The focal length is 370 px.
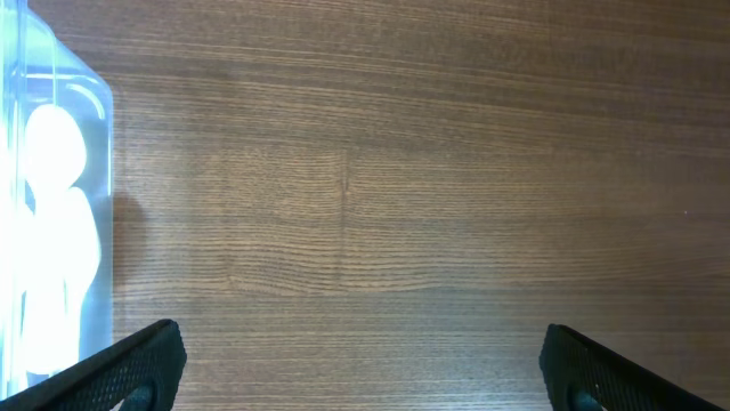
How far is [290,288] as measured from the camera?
251 millimetres

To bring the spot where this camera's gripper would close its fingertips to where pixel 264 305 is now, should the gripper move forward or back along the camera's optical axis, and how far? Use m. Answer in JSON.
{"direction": "forward", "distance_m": 0.152}

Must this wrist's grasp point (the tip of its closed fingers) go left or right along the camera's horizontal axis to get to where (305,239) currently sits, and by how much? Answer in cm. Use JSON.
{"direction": "left", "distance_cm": 3.9}

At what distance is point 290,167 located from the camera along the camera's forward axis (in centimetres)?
25.7

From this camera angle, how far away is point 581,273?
0.943 feet

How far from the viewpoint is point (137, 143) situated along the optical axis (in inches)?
9.53

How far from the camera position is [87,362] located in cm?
6.9

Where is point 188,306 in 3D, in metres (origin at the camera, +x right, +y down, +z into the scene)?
(-0.112, 0.066, 0.239)

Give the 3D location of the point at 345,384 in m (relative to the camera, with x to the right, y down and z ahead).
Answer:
(-0.011, 0.123, 0.251)

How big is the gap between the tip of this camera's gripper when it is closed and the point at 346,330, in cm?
16.8

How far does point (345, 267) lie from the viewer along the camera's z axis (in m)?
0.258

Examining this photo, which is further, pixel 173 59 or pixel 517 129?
pixel 517 129

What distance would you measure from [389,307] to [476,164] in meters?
0.124

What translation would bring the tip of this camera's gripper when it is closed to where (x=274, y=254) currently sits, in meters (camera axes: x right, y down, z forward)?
(-0.059, -0.001, 0.156)

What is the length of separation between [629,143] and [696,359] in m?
0.183

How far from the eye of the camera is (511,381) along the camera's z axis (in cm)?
27.1

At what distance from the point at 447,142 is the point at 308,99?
0.107 meters

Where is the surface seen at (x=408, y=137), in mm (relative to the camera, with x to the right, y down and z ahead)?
(35, -49, 274)

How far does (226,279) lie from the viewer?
244 mm

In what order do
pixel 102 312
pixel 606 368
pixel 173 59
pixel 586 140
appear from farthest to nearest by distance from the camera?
pixel 586 140, pixel 173 59, pixel 102 312, pixel 606 368

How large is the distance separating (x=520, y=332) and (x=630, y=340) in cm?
9.5

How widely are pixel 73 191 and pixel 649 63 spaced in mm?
443

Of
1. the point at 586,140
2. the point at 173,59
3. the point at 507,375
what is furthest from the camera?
the point at 586,140

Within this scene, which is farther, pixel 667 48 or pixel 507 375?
pixel 667 48

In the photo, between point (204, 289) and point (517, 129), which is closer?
point (204, 289)

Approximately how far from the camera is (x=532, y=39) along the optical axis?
0.298 m

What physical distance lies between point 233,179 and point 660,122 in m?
0.351
